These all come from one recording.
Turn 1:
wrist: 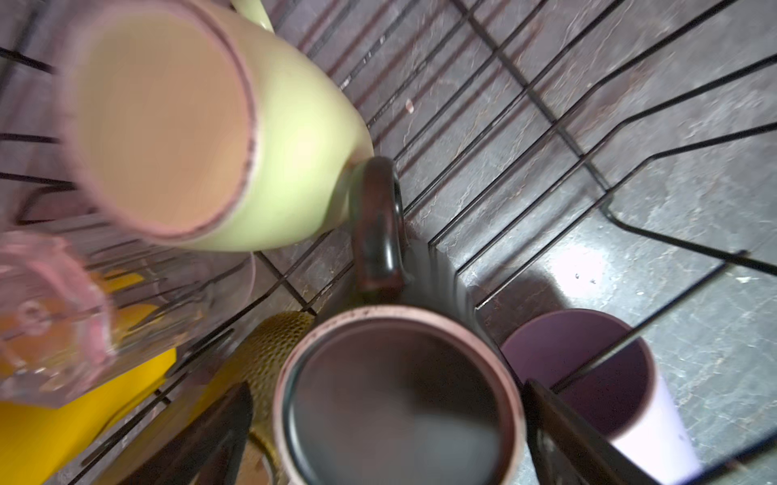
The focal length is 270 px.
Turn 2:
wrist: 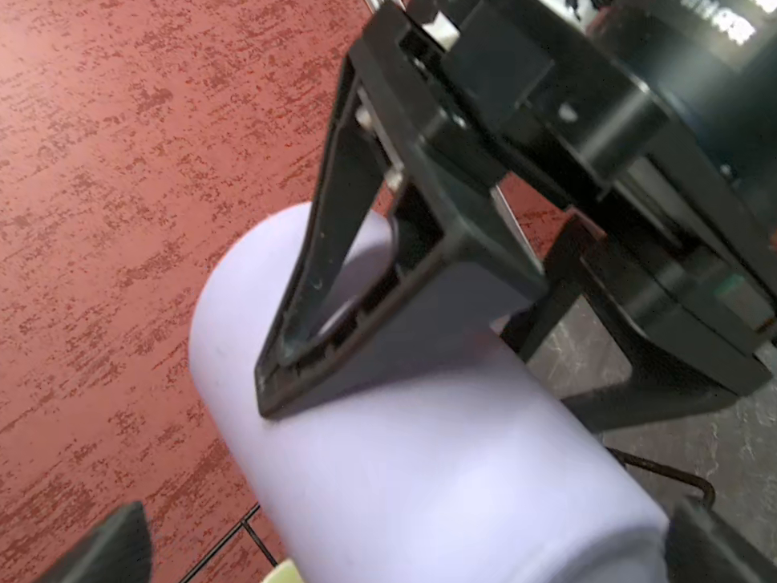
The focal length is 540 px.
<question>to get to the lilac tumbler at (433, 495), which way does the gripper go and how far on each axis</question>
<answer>right by 0.5 centimetres, up by 0.1 centimetres and forward by 0.5 centimetres</answer>
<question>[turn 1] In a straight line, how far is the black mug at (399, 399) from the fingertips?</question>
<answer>1.1 centimetres</answer>
